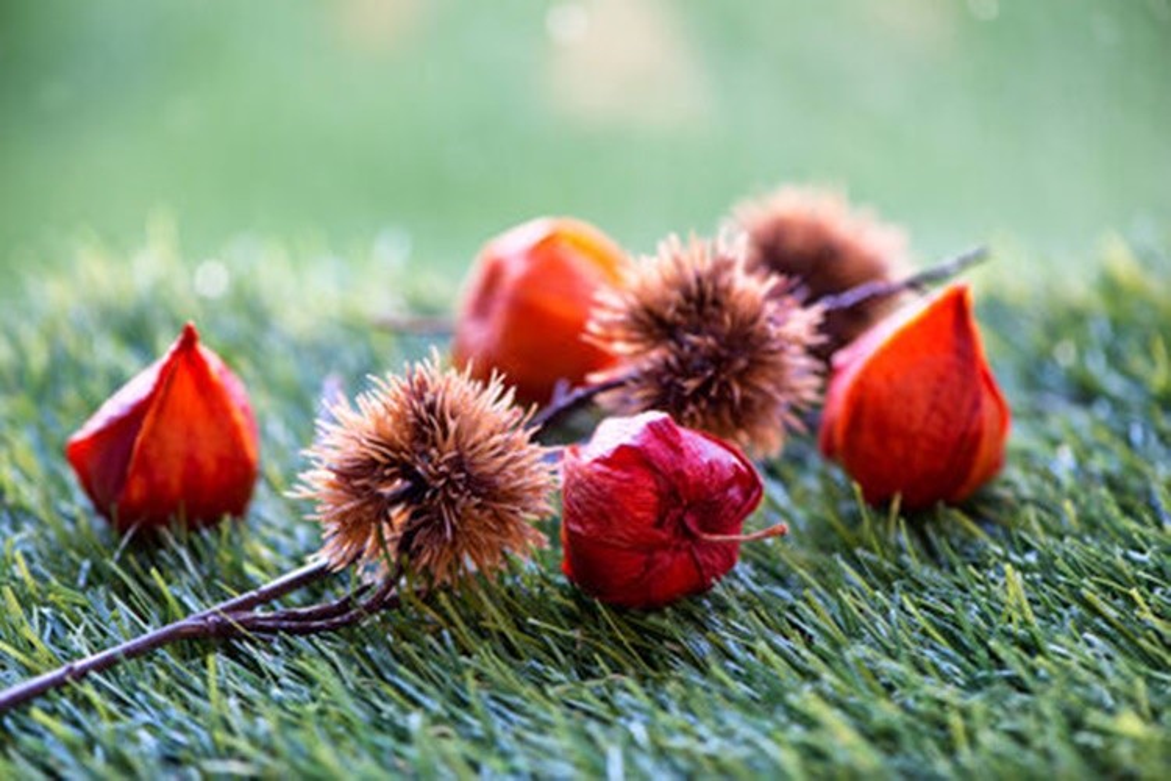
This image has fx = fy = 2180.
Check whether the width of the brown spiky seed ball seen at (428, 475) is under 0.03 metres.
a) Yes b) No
b) No
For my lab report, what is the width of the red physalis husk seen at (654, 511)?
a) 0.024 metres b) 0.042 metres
b) 0.042 metres
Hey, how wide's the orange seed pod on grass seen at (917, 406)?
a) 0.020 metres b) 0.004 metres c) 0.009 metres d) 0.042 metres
d) 0.042 metres
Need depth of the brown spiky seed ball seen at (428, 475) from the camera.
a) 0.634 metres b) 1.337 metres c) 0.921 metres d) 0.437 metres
d) 0.437 metres
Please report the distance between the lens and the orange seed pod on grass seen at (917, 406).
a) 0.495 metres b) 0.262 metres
a) 0.495 metres
